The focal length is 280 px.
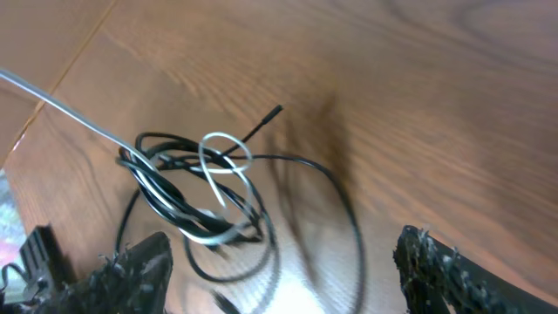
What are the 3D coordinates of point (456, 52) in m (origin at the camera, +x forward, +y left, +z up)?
(0.310, -0.199, 0.114)

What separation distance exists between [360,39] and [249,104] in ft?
0.578

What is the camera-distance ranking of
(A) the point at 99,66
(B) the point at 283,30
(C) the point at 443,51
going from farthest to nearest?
(A) the point at 99,66, (B) the point at 283,30, (C) the point at 443,51

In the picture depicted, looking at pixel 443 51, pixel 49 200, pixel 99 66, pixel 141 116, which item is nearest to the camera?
pixel 443 51

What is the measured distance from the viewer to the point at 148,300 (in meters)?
0.087

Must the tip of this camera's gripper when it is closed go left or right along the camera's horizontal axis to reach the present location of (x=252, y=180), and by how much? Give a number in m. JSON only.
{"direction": "left", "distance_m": 0.032}

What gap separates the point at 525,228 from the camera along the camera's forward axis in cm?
23.8

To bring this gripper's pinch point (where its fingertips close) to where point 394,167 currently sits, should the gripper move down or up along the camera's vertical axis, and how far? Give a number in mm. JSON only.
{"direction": "up", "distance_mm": 22}

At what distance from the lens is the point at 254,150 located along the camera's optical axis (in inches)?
15.41

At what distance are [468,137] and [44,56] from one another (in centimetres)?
93.0

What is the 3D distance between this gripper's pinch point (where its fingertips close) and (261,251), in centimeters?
25.9

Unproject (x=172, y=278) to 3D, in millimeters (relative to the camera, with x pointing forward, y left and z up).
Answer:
(386, 143, -169)

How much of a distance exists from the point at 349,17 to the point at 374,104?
0.469 feet

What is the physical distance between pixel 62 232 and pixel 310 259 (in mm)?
503

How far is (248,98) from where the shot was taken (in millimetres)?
427

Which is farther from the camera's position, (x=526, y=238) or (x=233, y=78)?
(x=233, y=78)

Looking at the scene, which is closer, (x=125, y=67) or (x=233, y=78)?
(x=233, y=78)

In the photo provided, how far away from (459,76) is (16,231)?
873 mm

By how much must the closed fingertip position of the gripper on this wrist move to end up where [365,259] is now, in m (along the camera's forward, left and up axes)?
(0.191, -0.091, -0.070)

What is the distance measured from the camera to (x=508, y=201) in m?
0.249

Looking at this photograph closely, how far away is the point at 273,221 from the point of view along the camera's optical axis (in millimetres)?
346

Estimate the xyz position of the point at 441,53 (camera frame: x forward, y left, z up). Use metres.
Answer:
(0.317, -0.187, 0.115)

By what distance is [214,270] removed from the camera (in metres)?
0.361

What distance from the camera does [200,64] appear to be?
50.7 centimetres

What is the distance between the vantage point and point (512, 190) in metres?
0.250

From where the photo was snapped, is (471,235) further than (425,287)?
Yes

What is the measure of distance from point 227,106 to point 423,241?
392 millimetres
